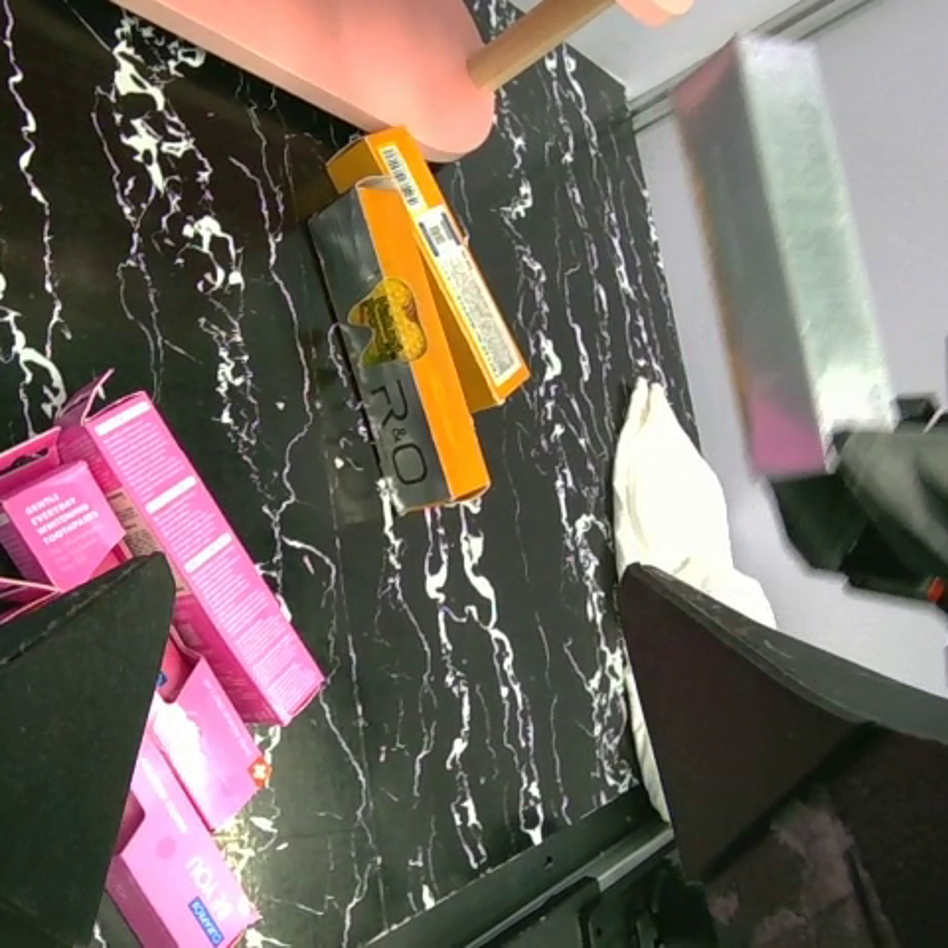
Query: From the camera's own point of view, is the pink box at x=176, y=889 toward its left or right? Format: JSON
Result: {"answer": "left"}
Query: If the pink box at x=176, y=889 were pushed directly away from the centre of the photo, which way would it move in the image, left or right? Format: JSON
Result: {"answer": "left"}
